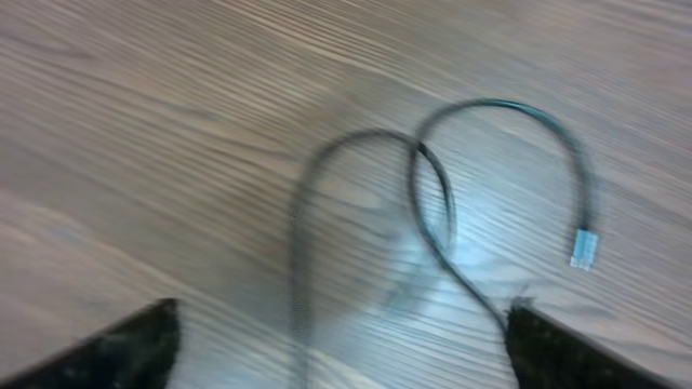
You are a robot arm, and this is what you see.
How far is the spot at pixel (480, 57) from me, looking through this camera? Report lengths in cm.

Roughly 27.3cm from the viewpoint.

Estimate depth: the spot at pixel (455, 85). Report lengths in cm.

It's 27.2cm away.

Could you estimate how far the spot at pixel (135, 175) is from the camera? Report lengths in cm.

It's roughly 27.0cm from the lens.

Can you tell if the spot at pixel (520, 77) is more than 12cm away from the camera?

Yes

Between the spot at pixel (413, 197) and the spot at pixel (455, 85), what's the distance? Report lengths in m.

I'd say 0.093m.

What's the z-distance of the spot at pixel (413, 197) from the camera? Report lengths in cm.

Approximately 26.7cm.

